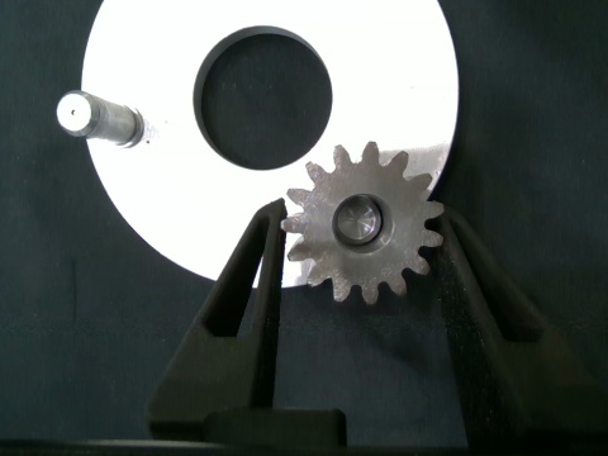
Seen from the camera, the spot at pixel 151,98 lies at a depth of 5.9 inches.
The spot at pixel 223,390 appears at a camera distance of 2.7 inches.
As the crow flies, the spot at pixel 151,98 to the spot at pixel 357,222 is 3.6 inches.
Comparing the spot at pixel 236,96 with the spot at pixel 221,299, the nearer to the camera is the spot at pixel 221,299.
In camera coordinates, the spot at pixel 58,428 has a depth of 7.0 inches.
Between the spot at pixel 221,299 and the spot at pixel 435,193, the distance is 3.7 inches.
